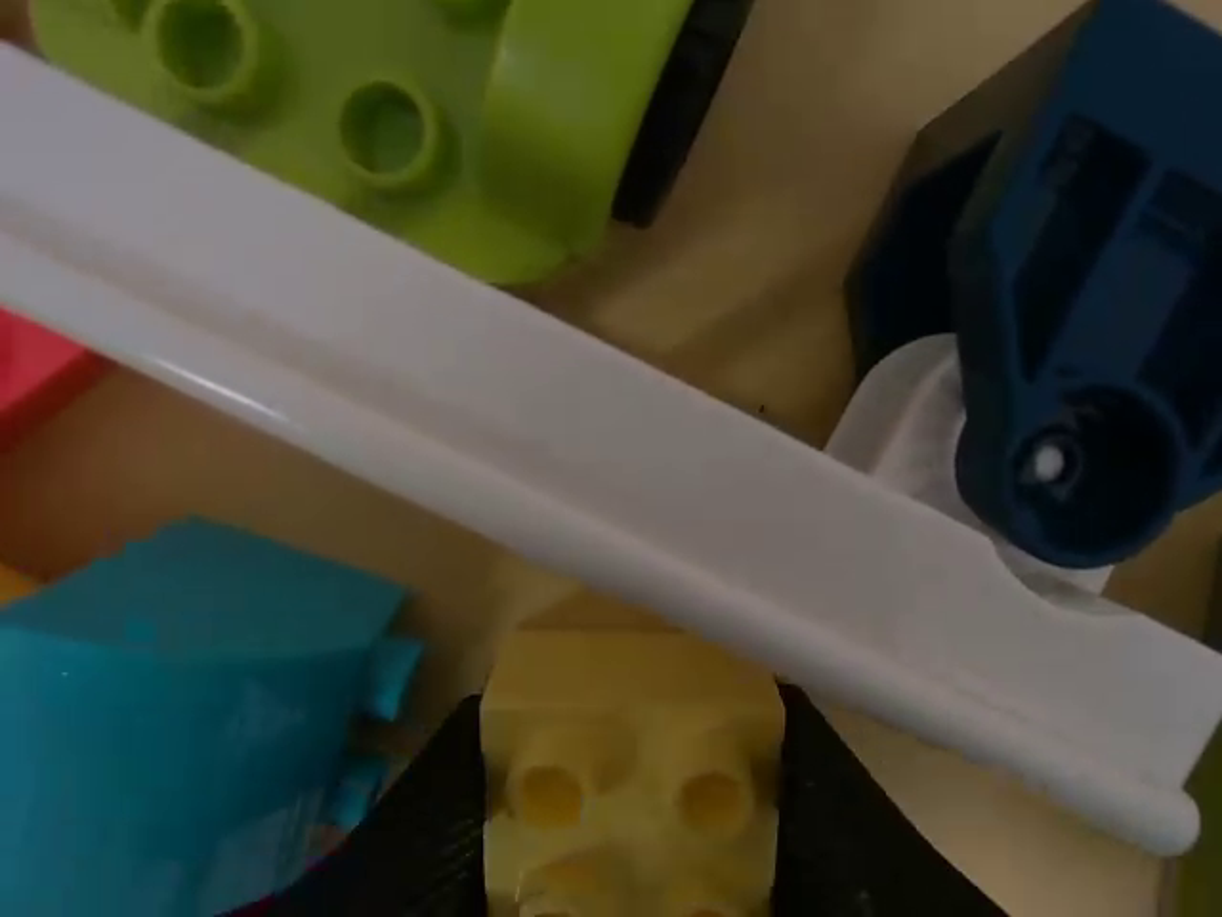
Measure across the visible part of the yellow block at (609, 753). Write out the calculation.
True size ≈ 2.9 cm
Edges: (484, 753), (779, 753)
Apparent size = 779 - 484 = 295 px
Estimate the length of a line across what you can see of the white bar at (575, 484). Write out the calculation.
True size ≈ 1.6 cm
Edges: (538, 560), (637, 361)
Apparent size = √((637 - 538)² + (560 - 361)²) = 222 px
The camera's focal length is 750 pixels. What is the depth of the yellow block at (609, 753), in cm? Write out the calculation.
Distance from the camera = focal length · true size / apparent size = 750 · 2.9 / 295 = 7.4 cm
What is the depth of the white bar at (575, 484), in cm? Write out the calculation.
Distance from the camera = focal length · true size / apparent size = 750 · 1.6 / 222 = 5.4 cm
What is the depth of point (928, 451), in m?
0.06
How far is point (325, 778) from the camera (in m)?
0.08
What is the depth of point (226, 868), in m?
0.07
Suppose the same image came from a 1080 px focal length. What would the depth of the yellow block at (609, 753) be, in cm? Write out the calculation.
Distance from the camera = focal length · true size / apparent size = 1080 · 2.9 / 295 = 10.6 cm
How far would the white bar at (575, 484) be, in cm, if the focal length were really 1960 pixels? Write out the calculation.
Distance from the camera = focal length · true size / apparent size = 1960 · 1.6 / 222 = 14.1 cm
